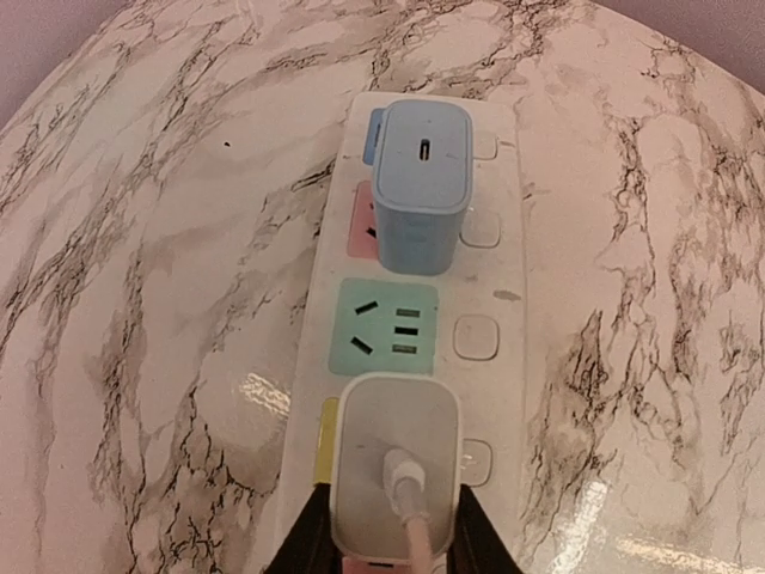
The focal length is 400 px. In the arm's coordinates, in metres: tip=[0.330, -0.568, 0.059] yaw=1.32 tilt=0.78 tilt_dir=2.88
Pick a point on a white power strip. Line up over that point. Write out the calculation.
White power strip: pixel (482, 292)
Where the gripper would land: (393, 505)
Error right in the picture ≈ 0.033 m
Error up in the picture ≈ 0.066 m
Picture right, in the arm's axes = (cos(yaw), sin(yaw)) = (cos(1.32), sin(1.32)) = (0.248, 0.969)
Picture up, in the arm's axes = (-sin(yaw), cos(yaw)) = (-0.969, 0.248)
Move = error right × picture right + error up × picture up = 0.033 × (0.248, 0.969) + 0.066 × (-0.969, 0.248) = (-0.056, 0.048) m
New position = tip + move = (0.330, -0.568) + (-0.056, 0.048) = (0.274, -0.520) m
Length of the move = √((-0.056)² + 0.048²) = 0.074 m
Lined up already (within 0.02 m)? 0.074 ≥ 0.02, so no
